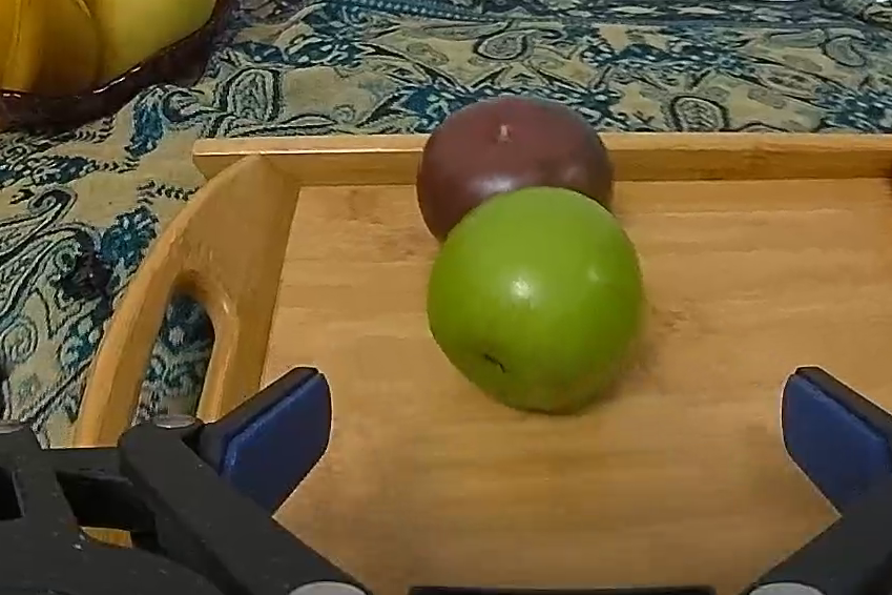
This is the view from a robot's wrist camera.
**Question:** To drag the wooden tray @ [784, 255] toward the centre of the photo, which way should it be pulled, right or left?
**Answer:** left

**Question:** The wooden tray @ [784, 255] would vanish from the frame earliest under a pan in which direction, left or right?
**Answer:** left

